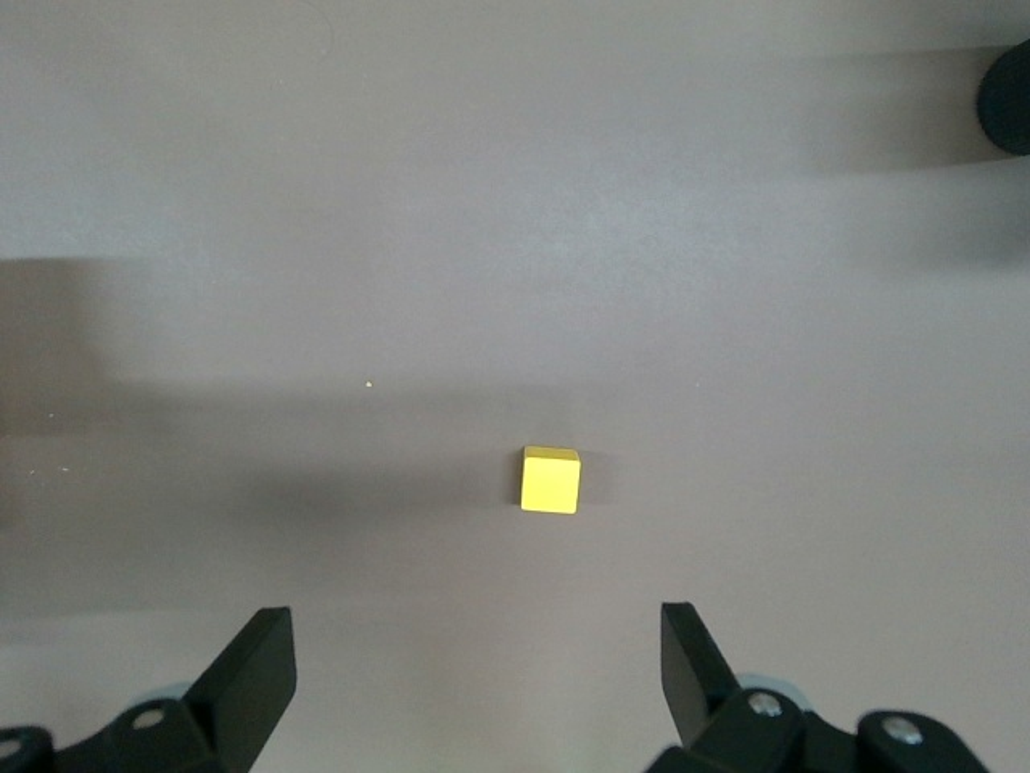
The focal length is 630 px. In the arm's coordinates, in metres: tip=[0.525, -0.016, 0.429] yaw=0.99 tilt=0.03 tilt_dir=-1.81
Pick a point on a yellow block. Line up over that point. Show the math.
Yellow block: at (549, 471)
Where the gripper would land: (517, 394)
Gap right in the image ≈ 0.028 m
Gap up in the image ≈ -0.062 m
Image right, in the arm's axes = (cos(yaw), sin(yaw)) = (cos(0.99), sin(0.99)) = (0.549, 0.836)
Image up, in the arm's axes = (-sin(yaw), cos(yaw)) = (-0.836, 0.549)
Move = gap right · image right + gap up · image up = 0.028 · (0.549, 0.836) + (-0.062) · (-0.836, 0.549) = (0.067, -0.011) m
Goal = tip + move = (0.525, -0.016) + (0.067, -0.011) = (0.592, -0.027) m
Distance to move = √(0.067² + (-0.011)²) = 0.068 m
Already lined up (within 0.02 m)? 0.068 ≥ 0.02, so no
